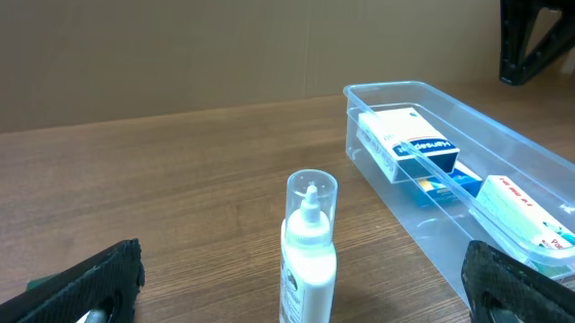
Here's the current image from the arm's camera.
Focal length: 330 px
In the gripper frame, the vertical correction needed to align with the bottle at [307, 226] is 2 in down.
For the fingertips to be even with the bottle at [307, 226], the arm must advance 3 in.
